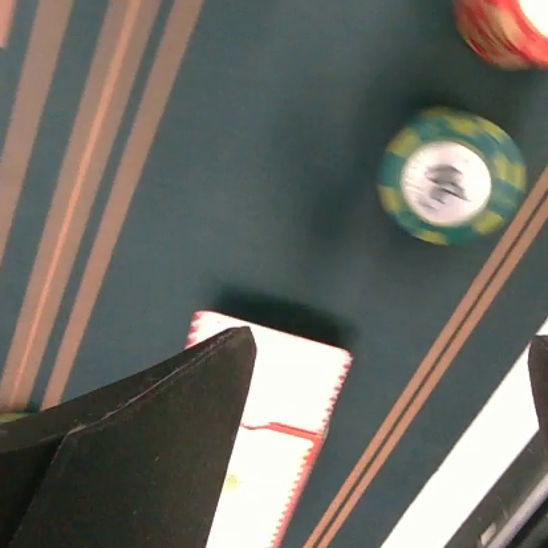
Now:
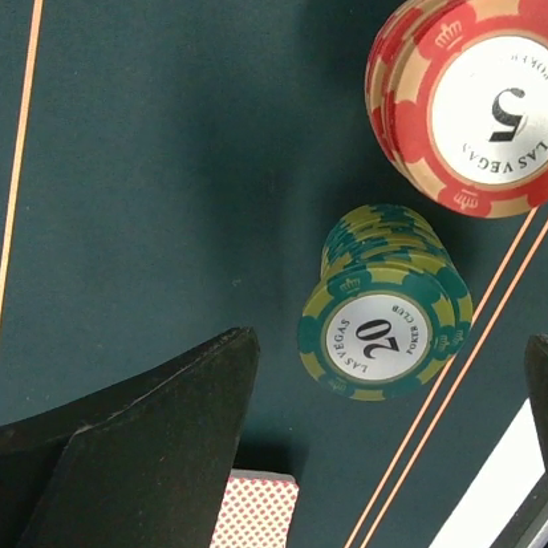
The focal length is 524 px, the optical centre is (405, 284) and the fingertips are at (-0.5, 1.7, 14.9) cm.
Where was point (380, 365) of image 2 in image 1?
[447, 210]
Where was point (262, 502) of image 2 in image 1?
[316, 367]
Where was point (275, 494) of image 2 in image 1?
[328, 361]
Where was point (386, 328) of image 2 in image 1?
[455, 175]
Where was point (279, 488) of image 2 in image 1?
[332, 356]
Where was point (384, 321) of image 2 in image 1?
[453, 168]
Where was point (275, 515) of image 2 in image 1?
[323, 385]
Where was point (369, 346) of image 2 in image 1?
[439, 190]
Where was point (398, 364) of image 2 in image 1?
[462, 211]
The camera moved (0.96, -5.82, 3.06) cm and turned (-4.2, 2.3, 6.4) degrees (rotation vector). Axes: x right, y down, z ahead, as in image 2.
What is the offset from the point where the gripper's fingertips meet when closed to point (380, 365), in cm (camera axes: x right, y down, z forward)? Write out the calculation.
Match in image 1: (447, 210)
Lens distortion: small
Corrected for the turn = (447, 210) rotated by (4.2, -2.3, -6.4) degrees = (416, 167)
Parallax in y = 167 - 365 = -198 px
Pixels from centre = 167 - 284 = -117 px
Depth = (focal length · move down - pixels from centre · move ahead) / parallax = (524 · (-5.82) - (-117) · 3.06) / (-198) = (-3049.68 - (-358.02)) / (-198) = -2691.66 / (-198) = 13.6 cm
Right of the camera = (x - centre x) · depth / focal length = (380 - 405) · 13.6 / 524 = -0.6 cm
Down from the camera = (y - centre y) · depth / focal length = (365 - 284) · 13.6 / 524 = 2.1 cm
Offset = (right, down, depth) - fingertips = (-0.6, 2.1, 13.6) - (-0.5, 1.7, 14.9) = (-0.1, 0.4, -1.3) cm
Between the fingers? yes
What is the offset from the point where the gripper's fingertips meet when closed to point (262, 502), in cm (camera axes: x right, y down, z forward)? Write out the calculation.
Match in image 1: (316, 367)
Lens distortion: small
Corrected for the turn = (316, 367) rotated by (4.2, -2.3, -6.4) degrees = (303, 339)
Parallax in y = 339 - 502 = -163 px
Pixels from centre = 339 - 284 = 55 px
Depth = (focal length · move down - pixels from centre · move ahead) / parallax = (524 · (-5.82) - 55 · 3.06) / (-163) = (-3049.68 - 168.3) / (-163) = -3217.98 / (-163) = 19.7 cm
Right of the camera = (x - centre x) · depth / focal length = (262 - 405) · 19.7 / 524 = -5.4 cm
Down from the camera = (y - centre y) · depth / focal length = (502 - 284) · 19.7 / 524 = 8.2 cm
Offset = (right, down, depth) - fingertips = (-5.4, 8.2, 19.7) - (-0.5, 1.7, 14.9) = (-4.9, 6.5, 4.8) cm
Between the fingers? no
